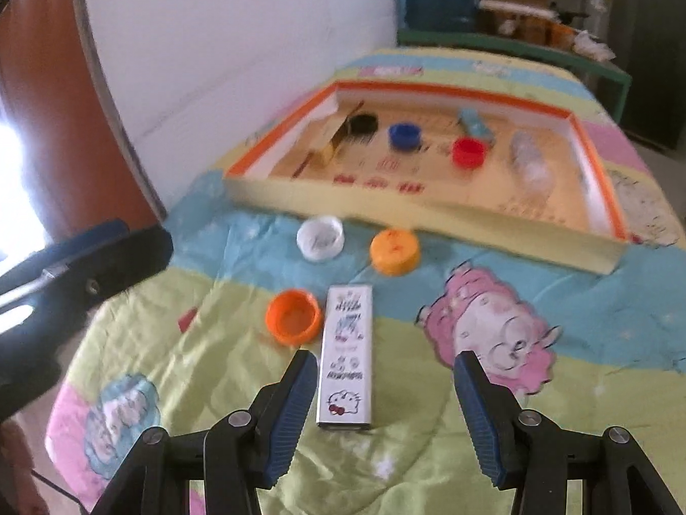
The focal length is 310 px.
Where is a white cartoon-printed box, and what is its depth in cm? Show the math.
Pixel: (347, 360)
Opposite edges: (320, 354), (371, 356)
Apparent size = √((371 - 320)² + (356 - 354)²) = 51 px
Physical size ≈ 2.5 cm
Distance = focal length × physical size / apparent size = 310 × 2.5 / 51 = 15.2 cm
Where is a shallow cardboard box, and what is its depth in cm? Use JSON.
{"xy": [419, 215], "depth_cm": 19.2}
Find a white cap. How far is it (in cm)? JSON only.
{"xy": [320, 238], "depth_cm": 20.6}
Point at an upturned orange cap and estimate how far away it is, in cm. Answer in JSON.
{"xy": [293, 316], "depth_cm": 16.9}
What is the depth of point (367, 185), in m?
0.24
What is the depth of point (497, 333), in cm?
15.9
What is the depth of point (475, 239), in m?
0.19
